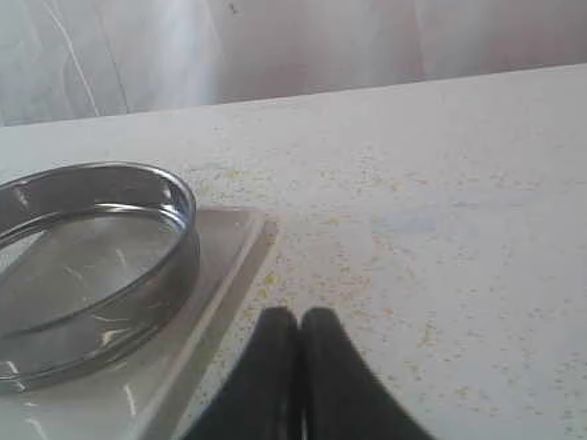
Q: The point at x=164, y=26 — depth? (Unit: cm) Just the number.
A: 80.6
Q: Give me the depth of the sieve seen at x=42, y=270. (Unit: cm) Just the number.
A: 50.4
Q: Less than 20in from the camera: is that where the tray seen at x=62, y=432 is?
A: Yes.
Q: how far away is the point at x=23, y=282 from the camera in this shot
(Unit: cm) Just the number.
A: 49.3
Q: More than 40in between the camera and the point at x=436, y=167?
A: No.
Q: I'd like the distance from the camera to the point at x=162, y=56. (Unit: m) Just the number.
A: 0.827
